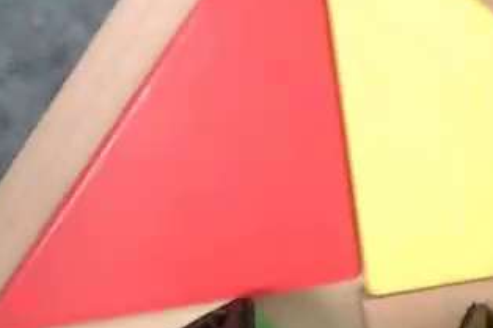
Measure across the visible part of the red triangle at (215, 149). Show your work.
Physical size ≈ 4.4 cm
Edges: (137, 96), (356, 244)
Size in pixels = √((356 − 137)² + (244 − 96)²) = 264 px
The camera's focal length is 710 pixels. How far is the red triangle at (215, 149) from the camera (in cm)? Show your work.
Depth = focal length × physical size / size in pixels = 710 × 4.4 / 264 = 11.8 cm
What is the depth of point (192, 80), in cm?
11.6
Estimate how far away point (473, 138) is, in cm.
11.9
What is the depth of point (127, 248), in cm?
12.2
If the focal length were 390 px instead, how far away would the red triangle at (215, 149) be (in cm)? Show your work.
Depth = focal length × physical size / size in pixels = 390 × 4.4 / 264 = 6.5 cm
